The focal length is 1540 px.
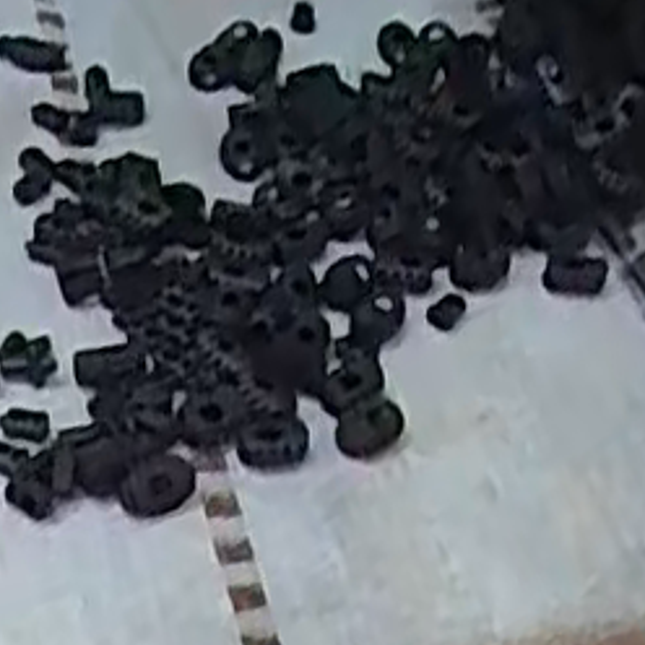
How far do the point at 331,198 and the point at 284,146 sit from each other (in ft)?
0.10

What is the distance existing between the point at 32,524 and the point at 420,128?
23.2 cm

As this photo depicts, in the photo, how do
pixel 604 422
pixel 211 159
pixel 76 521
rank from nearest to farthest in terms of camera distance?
pixel 76 521
pixel 604 422
pixel 211 159

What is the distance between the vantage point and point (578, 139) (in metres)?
0.58

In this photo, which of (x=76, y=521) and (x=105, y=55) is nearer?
(x=76, y=521)

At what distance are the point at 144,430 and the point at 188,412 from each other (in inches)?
0.62

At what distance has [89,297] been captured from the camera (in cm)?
49.8

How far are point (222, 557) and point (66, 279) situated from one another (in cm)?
11.6

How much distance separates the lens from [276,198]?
54.7cm

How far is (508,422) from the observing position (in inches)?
19.46

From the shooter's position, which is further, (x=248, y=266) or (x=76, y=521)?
(x=248, y=266)

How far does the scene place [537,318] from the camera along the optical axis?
1.759 feet

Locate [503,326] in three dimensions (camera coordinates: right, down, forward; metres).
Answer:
(0.060, 0.002, 0.529)

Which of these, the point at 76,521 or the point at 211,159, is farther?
the point at 211,159

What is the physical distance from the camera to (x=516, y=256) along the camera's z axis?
54.8 centimetres

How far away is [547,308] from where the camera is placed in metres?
0.54

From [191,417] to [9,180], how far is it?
12.6cm

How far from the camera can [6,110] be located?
1.811ft

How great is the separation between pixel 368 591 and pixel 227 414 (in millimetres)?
73

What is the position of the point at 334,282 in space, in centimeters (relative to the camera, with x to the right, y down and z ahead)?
(0.4, -1.3, 52.3)

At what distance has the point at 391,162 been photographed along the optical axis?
57.0cm

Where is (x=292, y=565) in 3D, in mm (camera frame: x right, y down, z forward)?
(-8, 70, 441)

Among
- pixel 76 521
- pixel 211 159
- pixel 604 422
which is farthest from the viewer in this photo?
pixel 211 159
